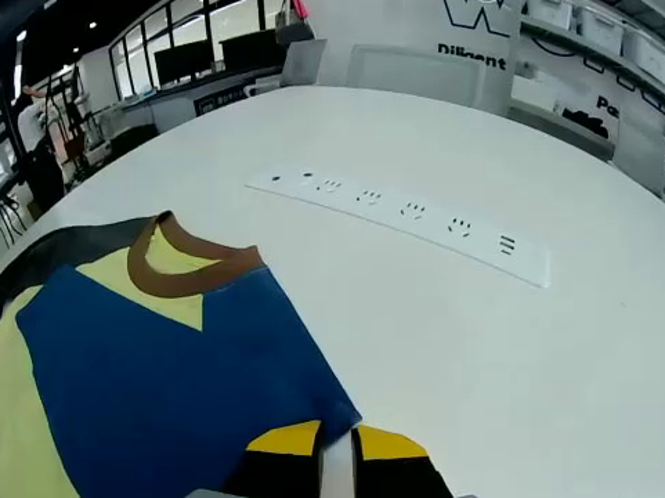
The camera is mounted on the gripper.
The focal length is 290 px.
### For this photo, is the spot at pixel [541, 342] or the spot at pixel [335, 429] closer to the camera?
spot at pixel [335, 429]

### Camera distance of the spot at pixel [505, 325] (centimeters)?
14.9

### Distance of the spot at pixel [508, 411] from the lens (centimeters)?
10.9

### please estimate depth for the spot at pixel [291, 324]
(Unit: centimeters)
15.4

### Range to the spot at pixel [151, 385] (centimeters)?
12.3

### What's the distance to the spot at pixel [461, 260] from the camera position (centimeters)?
19.3

